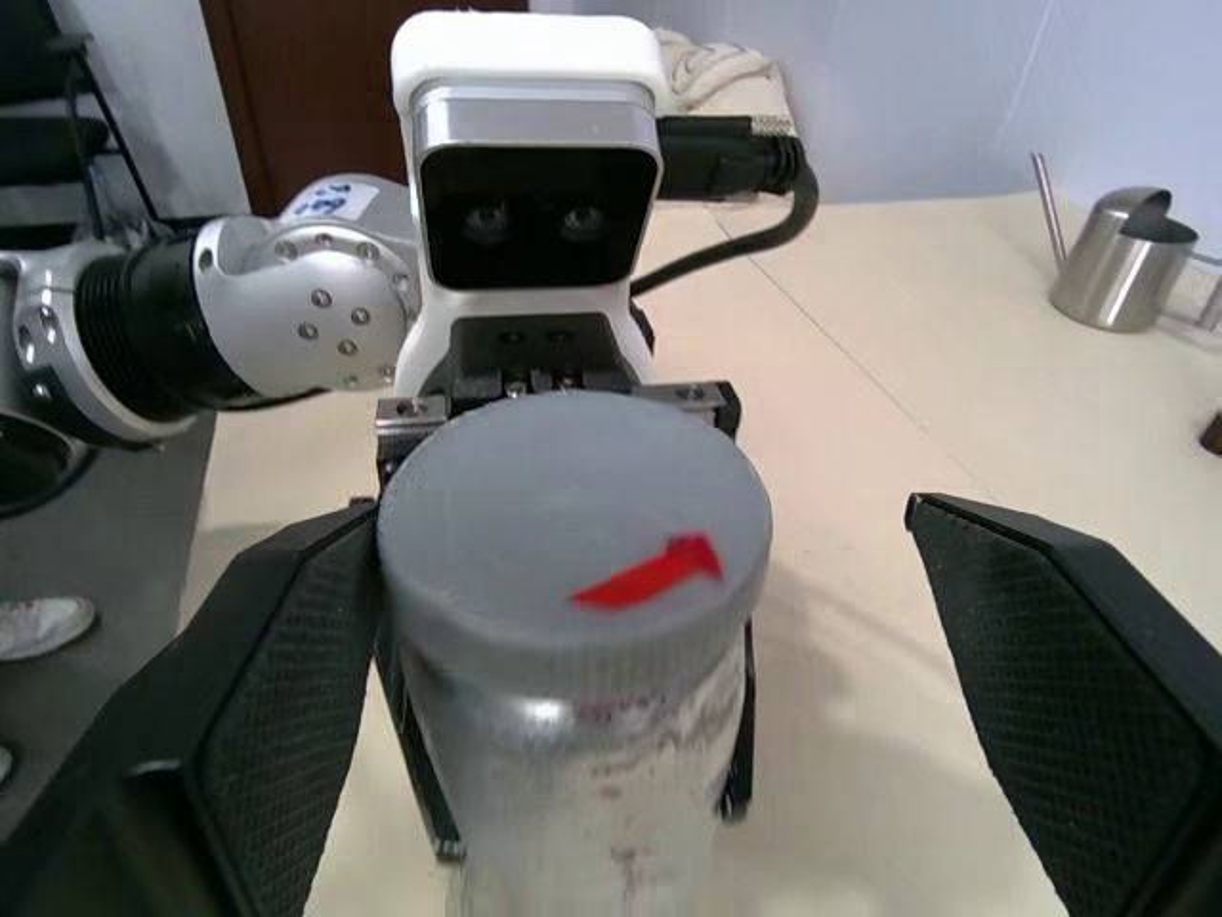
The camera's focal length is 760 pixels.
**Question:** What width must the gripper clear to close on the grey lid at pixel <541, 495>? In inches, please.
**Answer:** 1.8 inches

